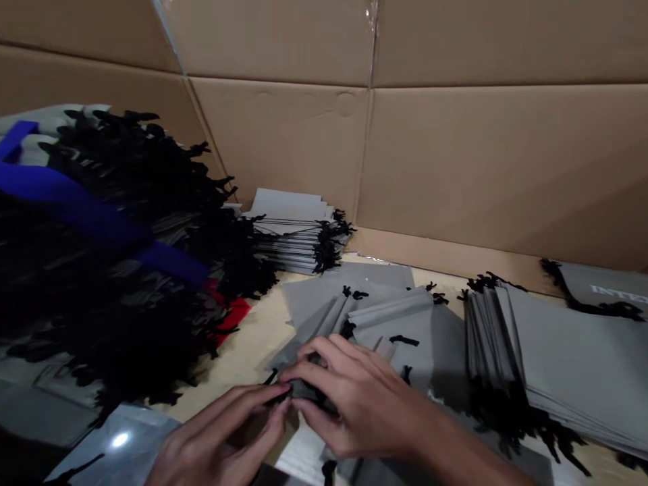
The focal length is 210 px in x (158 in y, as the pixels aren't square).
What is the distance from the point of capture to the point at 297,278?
475 mm

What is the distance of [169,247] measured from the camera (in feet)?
0.856

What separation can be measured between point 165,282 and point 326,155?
18.82 inches

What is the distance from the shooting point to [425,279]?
45.5 centimetres

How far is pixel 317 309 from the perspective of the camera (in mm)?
384

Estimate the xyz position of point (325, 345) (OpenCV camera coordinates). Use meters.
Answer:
(0.002, 0.154, 0.243)

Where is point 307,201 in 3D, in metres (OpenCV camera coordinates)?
(-0.044, -0.152, 0.586)

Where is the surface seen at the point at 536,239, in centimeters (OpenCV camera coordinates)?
(56.7, -1.2, 51.6)

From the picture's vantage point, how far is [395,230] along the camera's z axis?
63.7 centimetres

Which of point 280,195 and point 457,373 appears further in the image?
point 280,195

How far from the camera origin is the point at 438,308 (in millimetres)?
374

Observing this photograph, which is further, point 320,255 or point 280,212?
point 280,212

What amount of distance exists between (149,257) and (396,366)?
0.355 metres

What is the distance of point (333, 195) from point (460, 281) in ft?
1.442

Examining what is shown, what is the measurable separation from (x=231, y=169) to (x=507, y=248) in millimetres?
796

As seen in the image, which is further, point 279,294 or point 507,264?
point 507,264

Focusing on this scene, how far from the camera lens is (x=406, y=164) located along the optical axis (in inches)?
20.70

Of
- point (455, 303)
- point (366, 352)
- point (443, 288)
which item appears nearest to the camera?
point (366, 352)

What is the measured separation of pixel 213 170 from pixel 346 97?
0.370m

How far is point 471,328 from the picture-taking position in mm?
304

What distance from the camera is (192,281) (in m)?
0.295

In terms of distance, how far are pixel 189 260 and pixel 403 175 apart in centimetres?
53.3

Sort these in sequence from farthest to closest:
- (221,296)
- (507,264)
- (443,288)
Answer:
(507,264), (443,288), (221,296)
